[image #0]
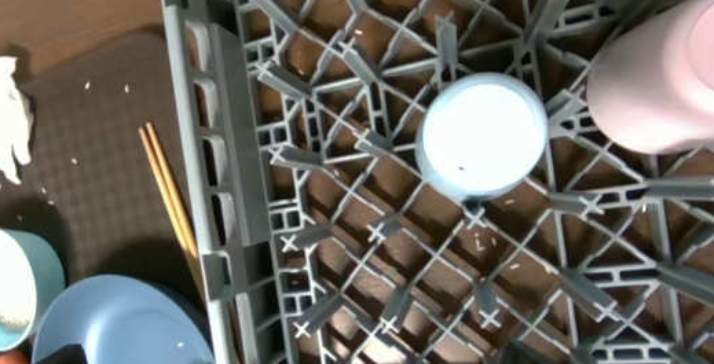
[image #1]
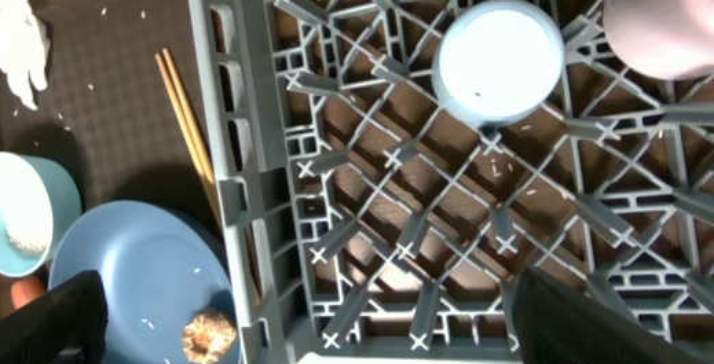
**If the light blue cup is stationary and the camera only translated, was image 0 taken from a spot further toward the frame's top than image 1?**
yes

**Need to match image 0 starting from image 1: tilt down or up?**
up

